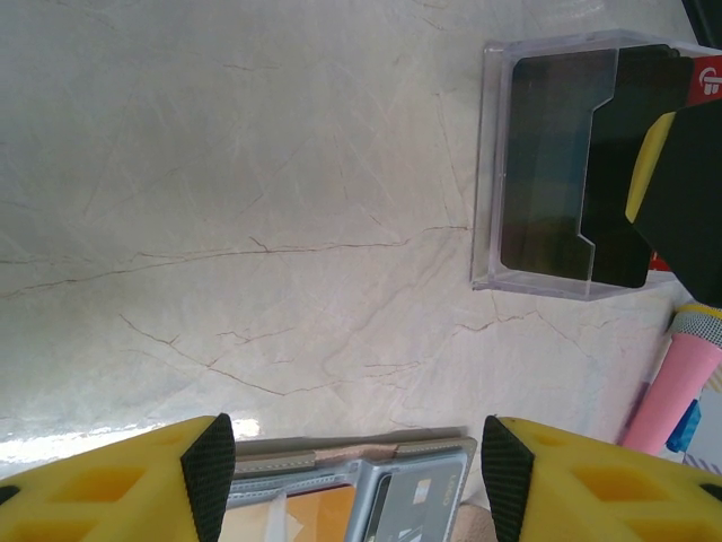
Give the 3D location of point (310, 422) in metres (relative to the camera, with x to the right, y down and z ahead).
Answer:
(-0.016, 0.056, 0.164)

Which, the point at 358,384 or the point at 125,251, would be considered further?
the point at 358,384

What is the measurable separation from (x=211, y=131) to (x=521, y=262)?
148 millimetres

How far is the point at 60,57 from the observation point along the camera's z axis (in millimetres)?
100

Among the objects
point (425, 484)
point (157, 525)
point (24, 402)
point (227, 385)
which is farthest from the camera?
point (425, 484)

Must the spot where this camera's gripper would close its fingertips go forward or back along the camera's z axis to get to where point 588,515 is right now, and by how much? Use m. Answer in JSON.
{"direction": "back", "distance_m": 0.038}

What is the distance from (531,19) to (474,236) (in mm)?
102

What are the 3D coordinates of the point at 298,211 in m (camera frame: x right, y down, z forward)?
(-0.018, -0.020, 0.145)

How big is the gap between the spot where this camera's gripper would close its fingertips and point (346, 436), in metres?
0.089

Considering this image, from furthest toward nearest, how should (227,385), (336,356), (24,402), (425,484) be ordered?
(425,484) → (336,356) → (227,385) → (24,402)

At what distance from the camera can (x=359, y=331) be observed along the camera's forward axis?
0.558 ft

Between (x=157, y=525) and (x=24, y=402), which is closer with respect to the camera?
(x=157, y=525)

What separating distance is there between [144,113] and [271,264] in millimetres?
55

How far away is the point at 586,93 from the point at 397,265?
101mm

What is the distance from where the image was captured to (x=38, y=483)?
6.2 cm

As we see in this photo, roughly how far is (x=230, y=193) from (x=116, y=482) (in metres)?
0.083

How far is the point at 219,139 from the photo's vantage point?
0.125 metres

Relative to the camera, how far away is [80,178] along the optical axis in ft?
0.350

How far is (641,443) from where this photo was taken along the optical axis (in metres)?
0.355

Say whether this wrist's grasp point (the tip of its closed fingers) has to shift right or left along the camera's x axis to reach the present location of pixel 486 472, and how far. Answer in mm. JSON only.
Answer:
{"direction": "right", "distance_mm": 26}

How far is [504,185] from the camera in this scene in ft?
0.671

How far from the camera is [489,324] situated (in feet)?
0.726

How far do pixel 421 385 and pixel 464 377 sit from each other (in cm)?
3.0

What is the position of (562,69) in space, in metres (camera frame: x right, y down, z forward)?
(0.085, -0.083, 0.179)

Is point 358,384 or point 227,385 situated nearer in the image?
point 227,385

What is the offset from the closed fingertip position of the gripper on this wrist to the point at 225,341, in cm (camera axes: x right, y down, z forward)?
(-4.1, -1.4, 4.5)

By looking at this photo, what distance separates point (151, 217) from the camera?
0.118 m
